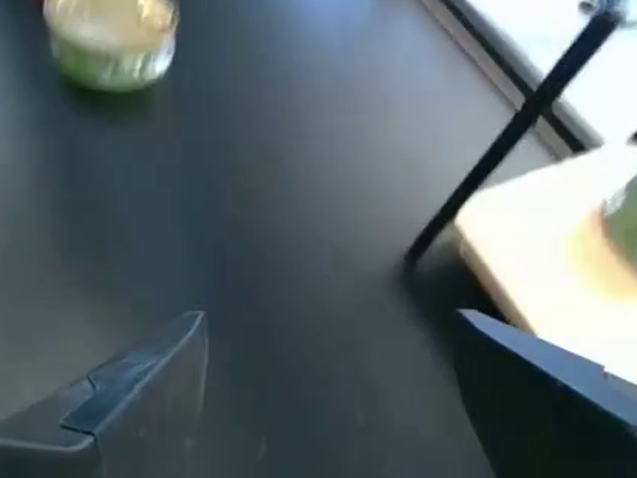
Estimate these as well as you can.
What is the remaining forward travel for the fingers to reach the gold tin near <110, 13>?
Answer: approx. 27.0 cm
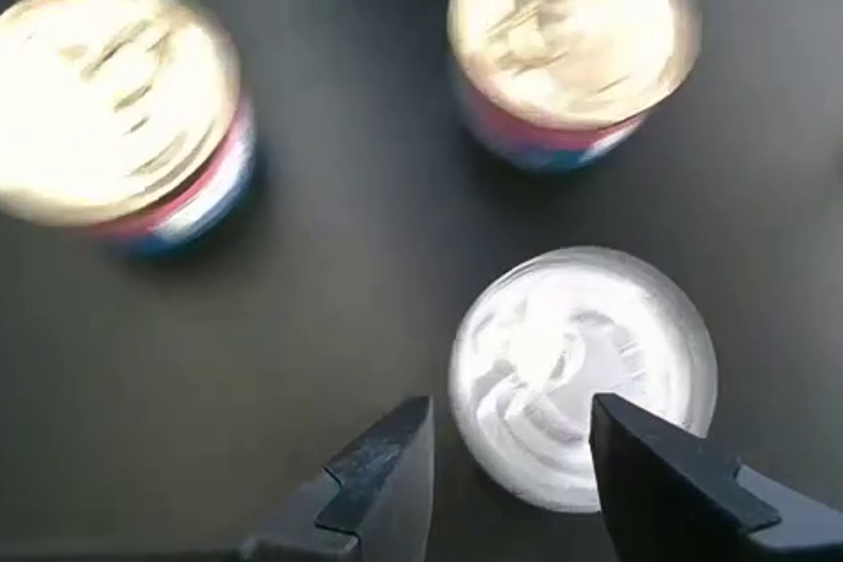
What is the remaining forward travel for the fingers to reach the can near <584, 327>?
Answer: approx. 8.3 cm
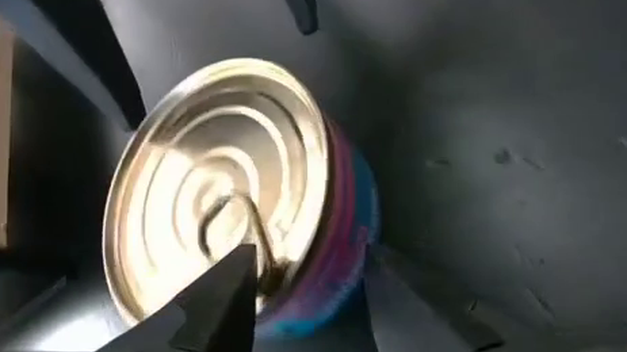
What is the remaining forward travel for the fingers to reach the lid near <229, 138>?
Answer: approx. 2.9 cm
